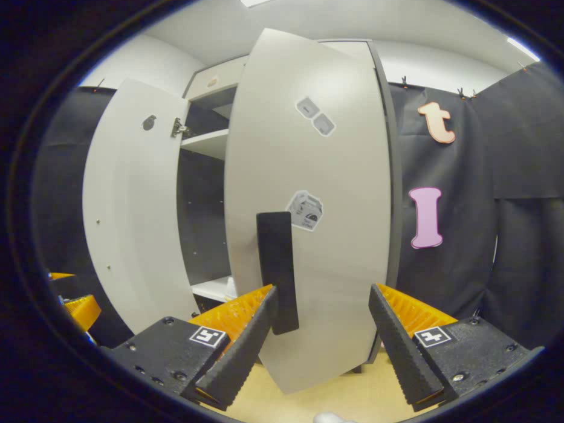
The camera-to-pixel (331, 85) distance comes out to 263mm.
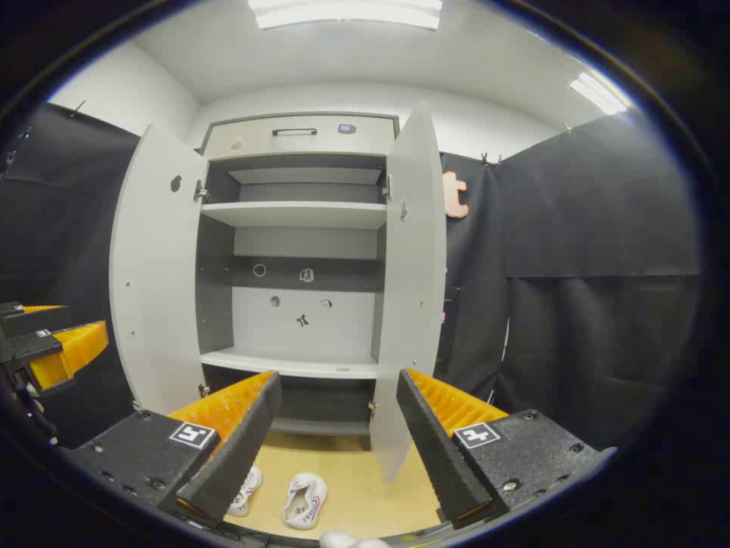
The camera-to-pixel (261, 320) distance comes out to 771mm.
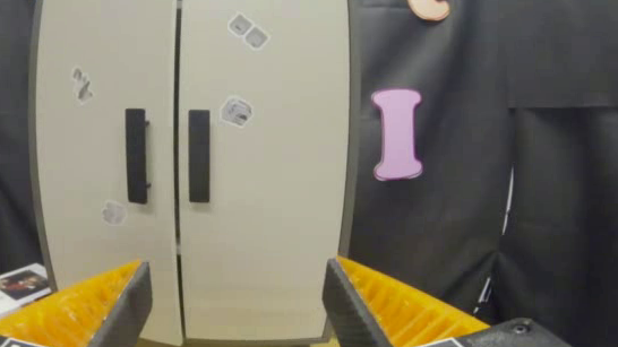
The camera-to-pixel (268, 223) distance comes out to 533mm.
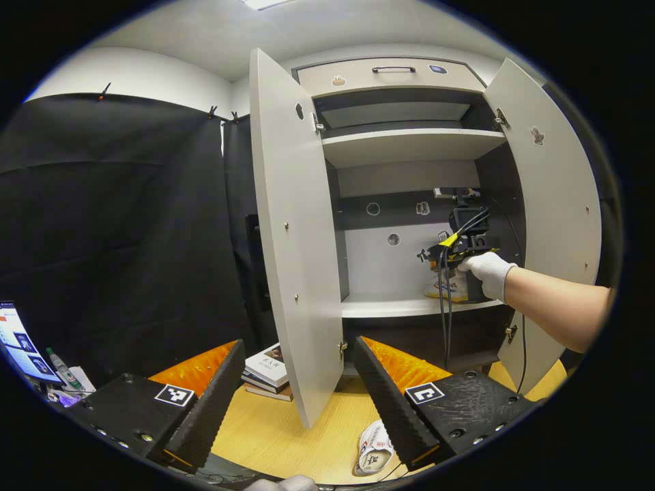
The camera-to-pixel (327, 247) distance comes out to 390mm.
